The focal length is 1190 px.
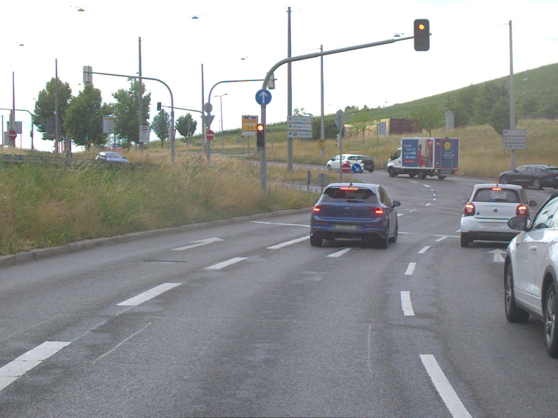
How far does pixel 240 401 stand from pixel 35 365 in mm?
2046

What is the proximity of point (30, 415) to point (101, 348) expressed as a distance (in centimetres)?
278

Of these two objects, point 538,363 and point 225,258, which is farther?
point 225,258

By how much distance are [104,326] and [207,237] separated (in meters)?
16.7

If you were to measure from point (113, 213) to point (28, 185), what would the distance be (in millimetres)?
1886

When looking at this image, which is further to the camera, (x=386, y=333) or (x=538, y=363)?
(x=386, y=333)

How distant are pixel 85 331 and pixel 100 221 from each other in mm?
13872

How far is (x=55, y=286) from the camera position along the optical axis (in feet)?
51.9

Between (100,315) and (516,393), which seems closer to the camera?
(516,393)

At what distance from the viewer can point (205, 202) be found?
112ft

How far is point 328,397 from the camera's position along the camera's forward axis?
27.9 feet

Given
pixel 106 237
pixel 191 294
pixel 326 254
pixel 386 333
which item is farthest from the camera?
pixel 106 237

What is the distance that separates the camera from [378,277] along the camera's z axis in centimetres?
1849

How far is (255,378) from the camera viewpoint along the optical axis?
9.17 meters

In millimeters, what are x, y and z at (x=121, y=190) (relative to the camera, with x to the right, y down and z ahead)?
(-3618, -427, 27437)

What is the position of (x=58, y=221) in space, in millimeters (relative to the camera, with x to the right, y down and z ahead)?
(-4265, 232, 23041)

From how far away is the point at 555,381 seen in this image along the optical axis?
9.51 m

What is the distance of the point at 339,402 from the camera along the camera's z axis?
27.4 feet

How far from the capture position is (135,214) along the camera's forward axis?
2786 centimetres

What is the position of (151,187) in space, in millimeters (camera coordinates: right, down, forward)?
(-3392, -578, 31883)

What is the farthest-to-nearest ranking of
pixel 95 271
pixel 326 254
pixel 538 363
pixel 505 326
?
pixel 326 254 > pixel 95 271 > pixel 505 326 > pixel 538 363

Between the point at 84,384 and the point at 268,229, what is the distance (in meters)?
23.8

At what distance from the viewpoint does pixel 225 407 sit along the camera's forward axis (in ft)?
26.6
